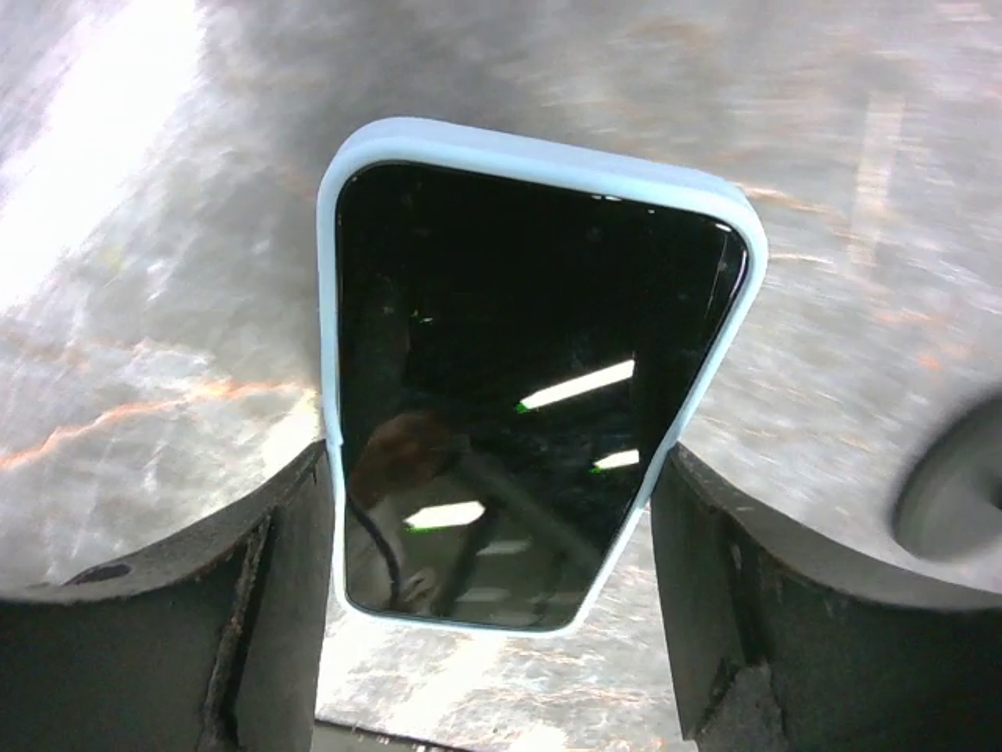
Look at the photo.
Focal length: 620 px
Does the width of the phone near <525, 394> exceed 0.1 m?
No
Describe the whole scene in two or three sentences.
A phone in a light blue case is between two dark gripper fingers, with its black screen facing the camera and reflecting bright lights. Behind it is a grey, marble-like surface with white patches and orange-brown veins. A blurry, dark rounded object is partly visible at the right edge.
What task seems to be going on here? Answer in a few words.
Gripping a phone
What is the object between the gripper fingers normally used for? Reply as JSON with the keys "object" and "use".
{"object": "phone", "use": "making calls, sending messages and using apps"}
